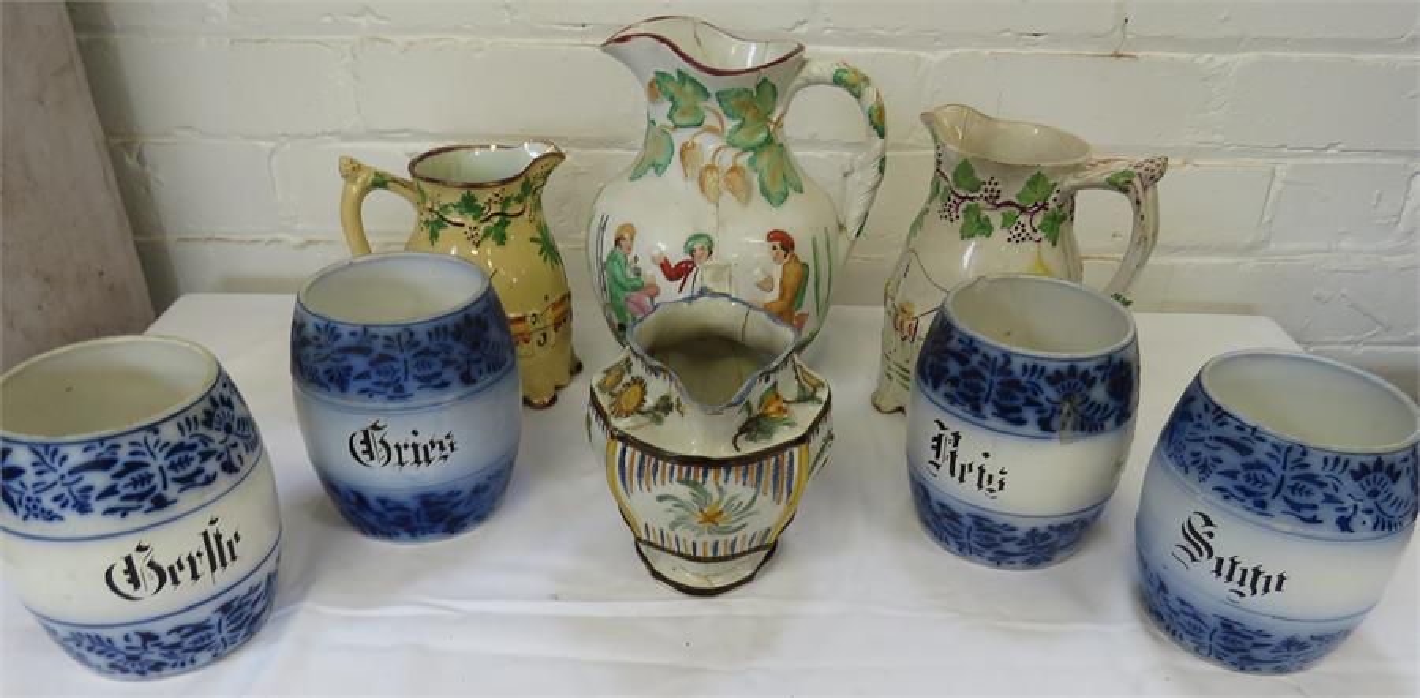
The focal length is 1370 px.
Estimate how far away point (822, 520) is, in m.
0.80
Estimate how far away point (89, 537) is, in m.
0.63
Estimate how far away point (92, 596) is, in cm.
64.1
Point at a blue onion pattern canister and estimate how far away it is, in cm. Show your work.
Pixel: (1021, 417)
Edges: (986, 562), (1050, 278)
Apparent size = √((1050 - 986)² + (562 - 278)²) = 291 px
True size ≈ 15.5 cm
Depth = focal length × true size / apparent size = 1370 × 15.5 / 291 = 73.0 cm
